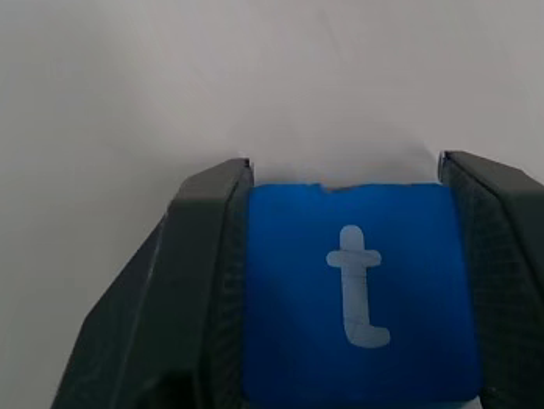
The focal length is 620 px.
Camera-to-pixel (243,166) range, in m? 0.099 m
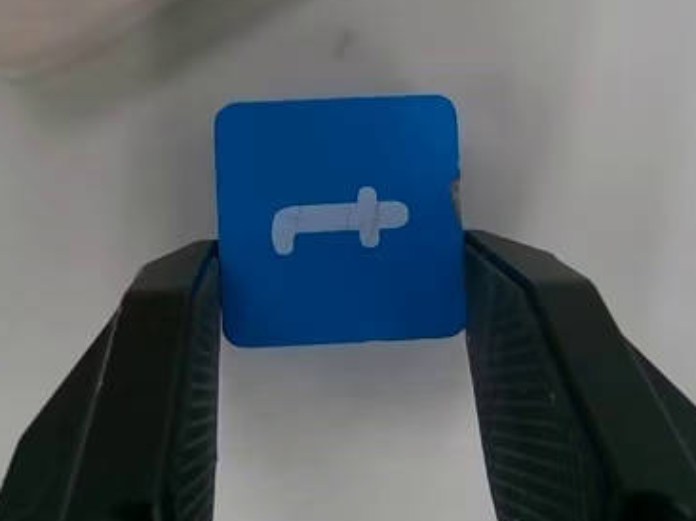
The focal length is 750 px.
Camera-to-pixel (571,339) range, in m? 0.072 m
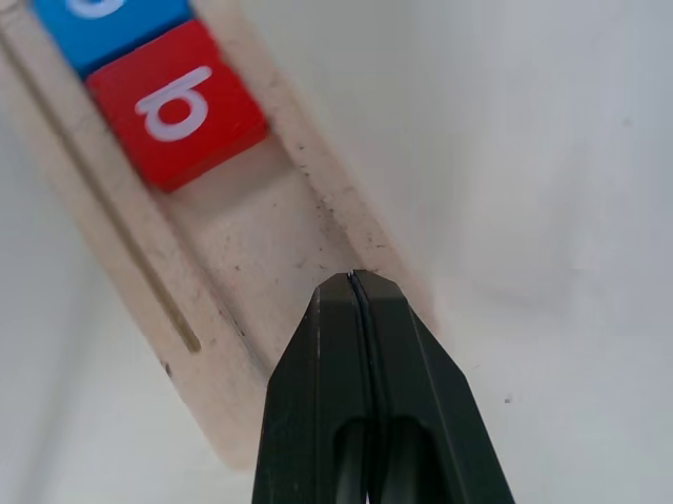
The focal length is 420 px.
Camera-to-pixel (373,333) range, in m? 0.069 m
